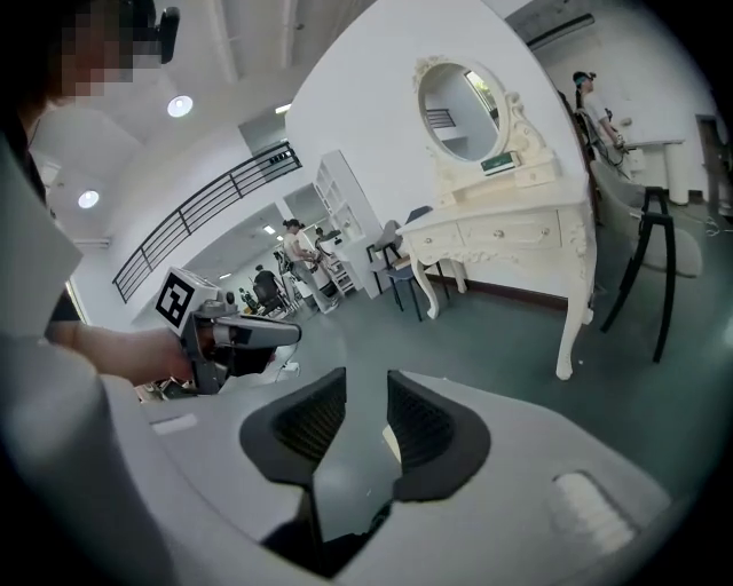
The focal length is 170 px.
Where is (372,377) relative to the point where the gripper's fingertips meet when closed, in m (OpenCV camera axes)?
(0.039, 0.574, 1.051)

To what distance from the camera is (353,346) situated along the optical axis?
62.57 inches

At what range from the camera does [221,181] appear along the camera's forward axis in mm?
2750

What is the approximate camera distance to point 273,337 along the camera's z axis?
19.3 centimetres

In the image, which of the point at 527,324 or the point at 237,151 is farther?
the point at 237,151

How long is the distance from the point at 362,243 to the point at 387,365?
1.433m

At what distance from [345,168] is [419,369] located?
7.206 ft

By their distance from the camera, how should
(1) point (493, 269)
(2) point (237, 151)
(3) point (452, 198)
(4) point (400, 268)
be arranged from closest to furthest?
1. (3) point (452, 198)
2. (1) point (493, 269)
3. (4) point (400, 268)
4. (2) point (237, 151)

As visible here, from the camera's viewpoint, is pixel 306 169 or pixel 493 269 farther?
pixel 306 169

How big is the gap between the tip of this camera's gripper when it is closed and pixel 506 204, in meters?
0.675

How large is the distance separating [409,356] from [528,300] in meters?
0.906

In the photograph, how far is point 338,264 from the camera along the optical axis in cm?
269.5

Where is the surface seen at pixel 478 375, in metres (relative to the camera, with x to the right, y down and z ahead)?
(0.583, 0.463, 0.778)

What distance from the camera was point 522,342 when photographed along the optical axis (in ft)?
2.492

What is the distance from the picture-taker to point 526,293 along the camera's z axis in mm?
911

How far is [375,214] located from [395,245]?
0.635 m

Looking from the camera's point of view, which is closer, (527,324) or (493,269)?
(527,324)

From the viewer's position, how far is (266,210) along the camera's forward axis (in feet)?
10.592

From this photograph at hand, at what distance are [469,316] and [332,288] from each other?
2440 millimetres

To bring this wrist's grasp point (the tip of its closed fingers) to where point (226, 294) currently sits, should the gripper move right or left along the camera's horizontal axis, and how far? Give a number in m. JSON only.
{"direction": "left", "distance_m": 0.204}

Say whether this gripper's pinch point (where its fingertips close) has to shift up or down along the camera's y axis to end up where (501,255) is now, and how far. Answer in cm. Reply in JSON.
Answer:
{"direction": "up", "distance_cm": 17.8}

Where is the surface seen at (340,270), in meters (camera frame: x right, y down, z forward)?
(-0.434, -0.289, 2.700)

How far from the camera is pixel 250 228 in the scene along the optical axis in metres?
3.520

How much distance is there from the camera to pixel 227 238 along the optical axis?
10.429 feet

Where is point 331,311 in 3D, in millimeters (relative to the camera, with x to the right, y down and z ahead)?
(-554, 345, 2573)

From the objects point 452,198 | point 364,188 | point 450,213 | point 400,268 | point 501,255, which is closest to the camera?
point 501,255

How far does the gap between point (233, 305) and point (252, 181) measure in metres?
4.325
